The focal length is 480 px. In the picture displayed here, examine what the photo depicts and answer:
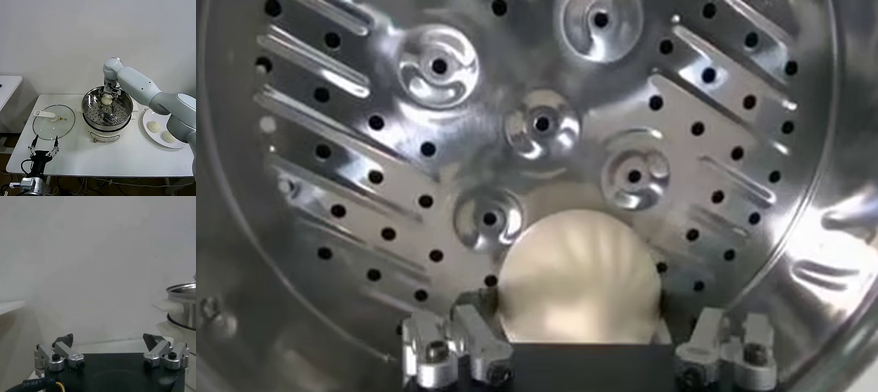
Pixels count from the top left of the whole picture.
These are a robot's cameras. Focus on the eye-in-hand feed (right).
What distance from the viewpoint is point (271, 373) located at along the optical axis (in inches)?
7.19

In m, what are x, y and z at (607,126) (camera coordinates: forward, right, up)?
(0.217, 0.033, 0.032)

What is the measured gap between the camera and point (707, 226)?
9.30 inches

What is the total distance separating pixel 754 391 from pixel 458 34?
17.1 centimetres

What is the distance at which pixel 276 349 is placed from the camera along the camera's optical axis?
198mm

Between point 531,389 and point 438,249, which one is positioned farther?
point 438,249

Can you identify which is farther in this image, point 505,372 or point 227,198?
point 227,198

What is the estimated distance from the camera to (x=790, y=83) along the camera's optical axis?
0.216m

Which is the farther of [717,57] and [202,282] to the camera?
[717,57]

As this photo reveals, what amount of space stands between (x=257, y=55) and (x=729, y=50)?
0.659 feet

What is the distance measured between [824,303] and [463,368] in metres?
0.146

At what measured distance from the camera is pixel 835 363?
0.174m

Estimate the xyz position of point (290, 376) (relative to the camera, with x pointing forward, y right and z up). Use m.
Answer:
(0.187, -0.094, -0.069)

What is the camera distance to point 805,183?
230 millimetres

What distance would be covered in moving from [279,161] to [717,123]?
0.200 m

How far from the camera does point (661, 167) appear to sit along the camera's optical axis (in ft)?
0.737

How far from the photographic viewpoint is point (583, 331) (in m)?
0.240

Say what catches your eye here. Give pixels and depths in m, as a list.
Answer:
- bun (578, 272): 0.243 m
